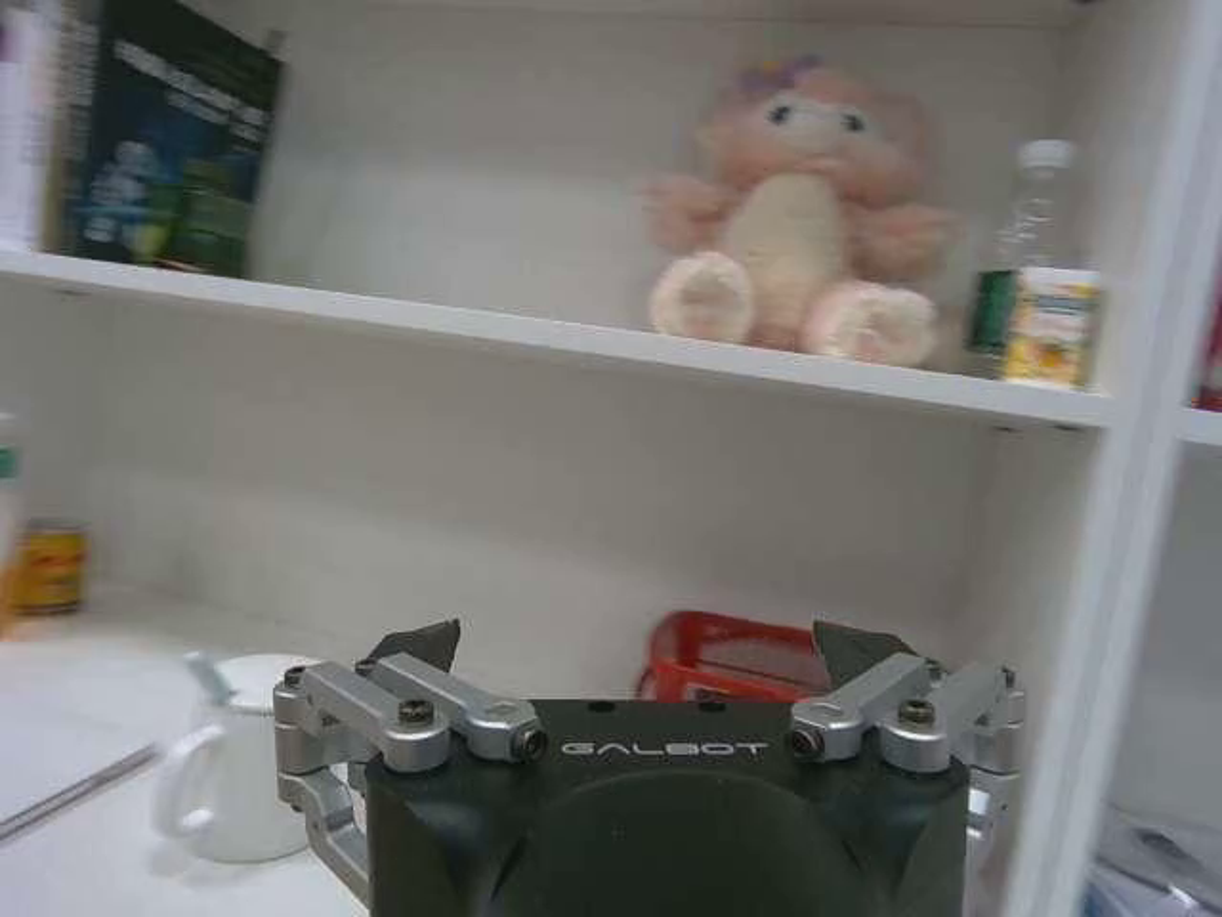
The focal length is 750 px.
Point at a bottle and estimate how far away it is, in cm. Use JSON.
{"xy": [1028, 239], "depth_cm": 51.8}
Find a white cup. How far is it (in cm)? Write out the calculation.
Pixel: (218, 807)
Edge pixels: (228, 861), (235, 658)
Span in pixels = sqrt((235 - 228)^2 + (861 - 658)^2) = 203 px
Actual span: about 11.6 cm
Distance from the camera = focal length * actual span / span in pixels = 750 * 11.6 / 203 = 42.9 cm
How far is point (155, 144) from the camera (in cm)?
69.9
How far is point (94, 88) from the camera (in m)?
0.643
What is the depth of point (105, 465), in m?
0.881
